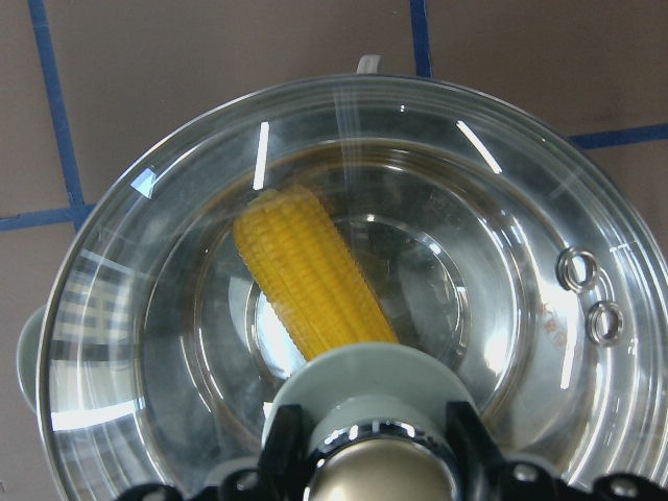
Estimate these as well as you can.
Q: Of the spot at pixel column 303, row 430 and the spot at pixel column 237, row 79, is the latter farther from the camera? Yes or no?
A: Yes.
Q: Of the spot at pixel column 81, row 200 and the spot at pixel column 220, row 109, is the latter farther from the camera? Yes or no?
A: No.
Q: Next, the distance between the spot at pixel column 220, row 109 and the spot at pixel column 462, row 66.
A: 0.191 m.
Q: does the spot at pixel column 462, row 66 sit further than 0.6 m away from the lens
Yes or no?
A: No.
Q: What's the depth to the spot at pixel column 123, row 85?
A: 0.311 m.
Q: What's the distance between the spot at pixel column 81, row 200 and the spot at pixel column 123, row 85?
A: 0.082 m.
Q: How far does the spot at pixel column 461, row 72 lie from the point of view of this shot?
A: 0.308 m.
